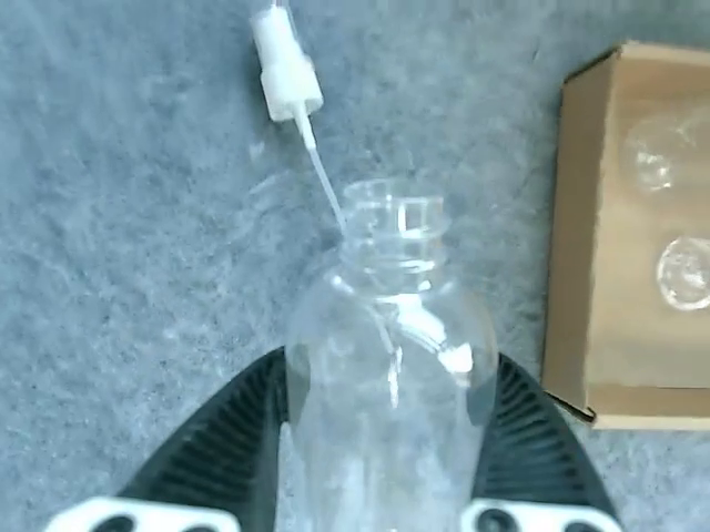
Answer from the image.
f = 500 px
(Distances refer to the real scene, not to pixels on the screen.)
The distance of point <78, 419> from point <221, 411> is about 151 millimeters.
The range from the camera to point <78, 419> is 212 millimeters.
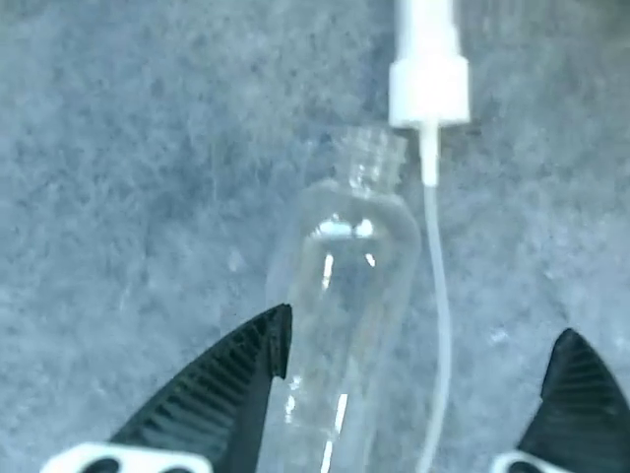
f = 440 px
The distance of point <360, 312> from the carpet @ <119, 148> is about 108 millimeters.
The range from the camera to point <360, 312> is 159 millimeters.
